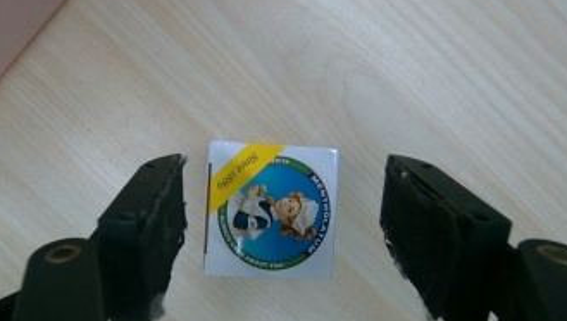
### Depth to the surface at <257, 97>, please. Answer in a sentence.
Its depth is about 18.6 cm.

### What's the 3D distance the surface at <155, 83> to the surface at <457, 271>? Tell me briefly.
Approximately 15.4 cm.

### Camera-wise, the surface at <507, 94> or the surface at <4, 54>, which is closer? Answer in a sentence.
The surface at <4, 54> is closest.

